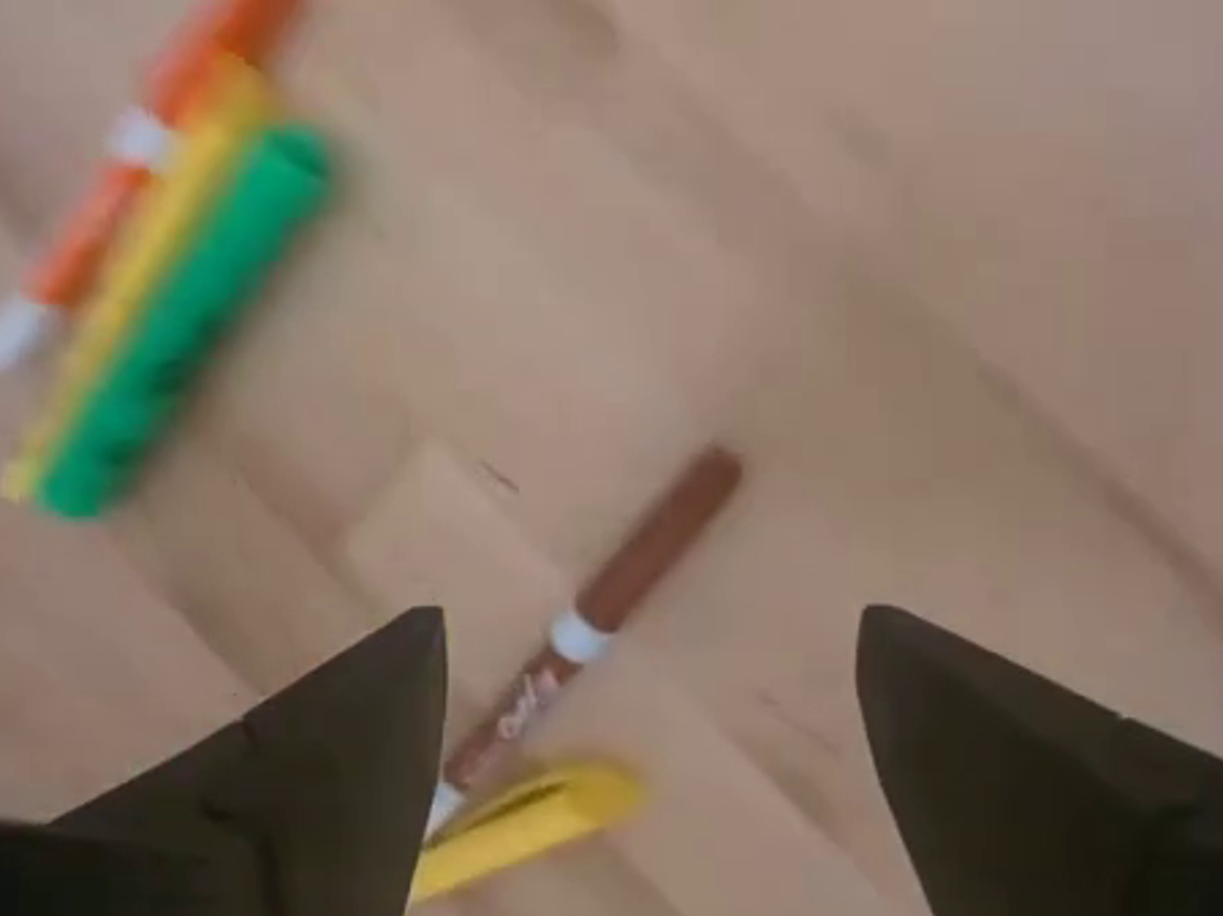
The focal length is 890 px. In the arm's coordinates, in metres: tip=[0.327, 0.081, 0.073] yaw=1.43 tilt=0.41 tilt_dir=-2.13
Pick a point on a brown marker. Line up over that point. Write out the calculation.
Brown marker: at (607, 599)
Where the gripper would land: (772, 513)
Error right in the image ≈ -0.033 m
Error up in the image ≈ -0.020 m
Image right, in the arm's axes = (cos(yaw), sin(yaw)) = (cos(1.43), sin(1.43)) = (0.140, 0.990)
Image up, in the arm's axes = (-sin(yaw), cos(yaw)) = (-0.990, 0.140)
Move = error right × image right + error up × image up = -0.033 × (0.140, 0.990) + (-0.020) × (-0.990, 0.140) = (0.015, -0.035) m
Target = tip + move = (0.327, 0.081) + (0.015, -0.035) = (0.342, 0.046) m
Distance to move = √(0.015² + (-0.035)²) = 0.038 m
Already lined up (within 0.02 m)? 0.038 ≥ 0.02, so no
